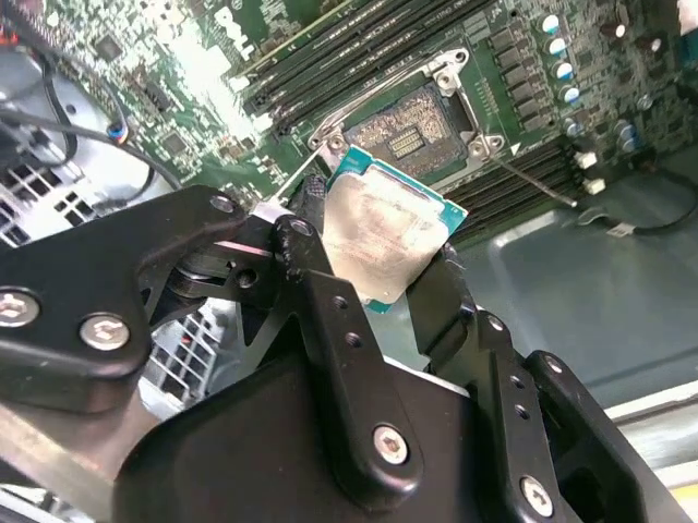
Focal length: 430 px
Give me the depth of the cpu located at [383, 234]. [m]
Maybe 0.143 meters.
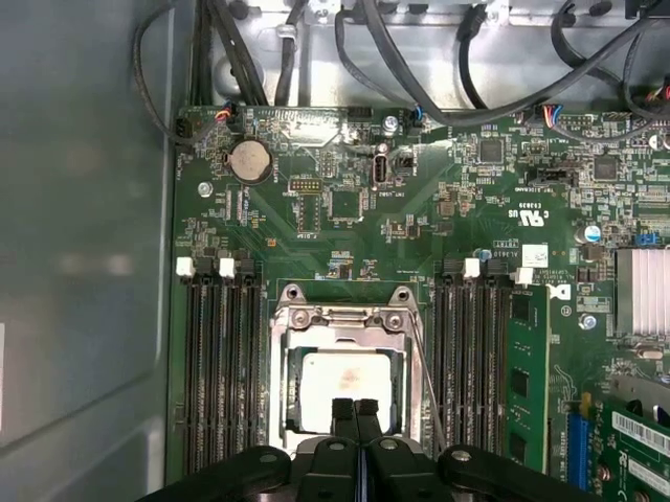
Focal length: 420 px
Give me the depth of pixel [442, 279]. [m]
Maybe 0.204 meters.
